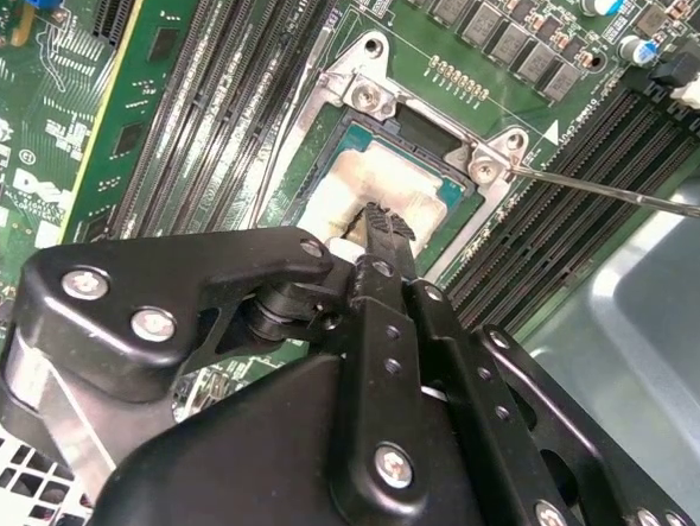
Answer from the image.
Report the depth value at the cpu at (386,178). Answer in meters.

approximately 0.15 meters

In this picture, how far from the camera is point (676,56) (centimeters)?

approximately 13 centimeters

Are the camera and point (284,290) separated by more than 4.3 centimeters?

yes

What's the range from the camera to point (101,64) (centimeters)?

approximately 14 centimeters

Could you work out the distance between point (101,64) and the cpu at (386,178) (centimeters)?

approximately 9 centimeters

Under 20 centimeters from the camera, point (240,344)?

yes

